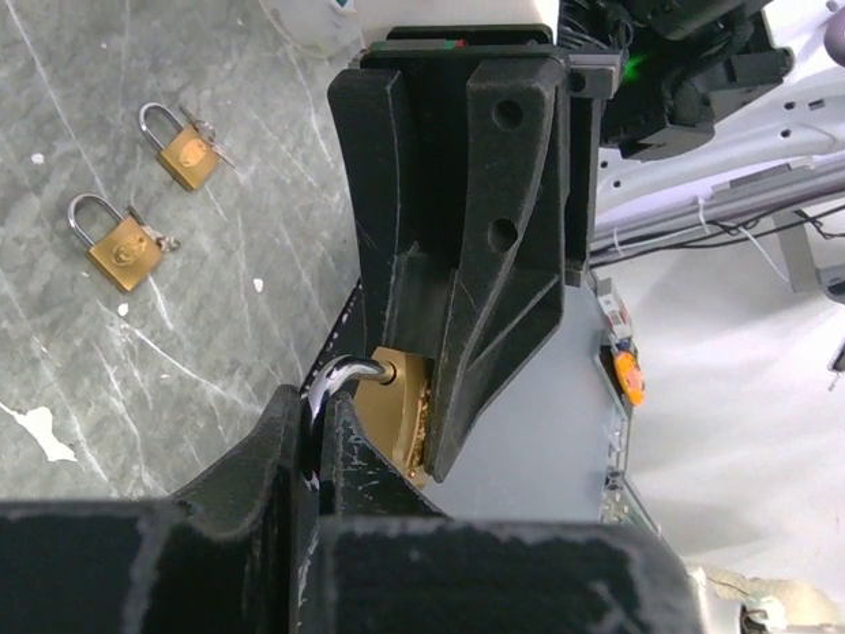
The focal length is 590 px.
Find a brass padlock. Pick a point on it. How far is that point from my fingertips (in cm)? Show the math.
Where the fingertips would meet: pixel (320, 400), depth ~ 14.9 cm
Brass padlock: pixel (127, 252), depth ~ 34.2 cm
Forward = object depth - fingertip depth = 34.2 - 14.9 = 19.3 cm
Right of the fingertips ~ -12.1 cm
Down from the fingertips ~ -6.3 cm
Distance = sqrt(forward**2 + right**2 + down**2) = sqrt(19.3**2 + (-12.1)**2 + (-6.3)**2) = 23.6 cm
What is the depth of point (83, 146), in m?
0.35
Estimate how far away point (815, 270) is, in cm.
77.7
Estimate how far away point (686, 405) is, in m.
1.32
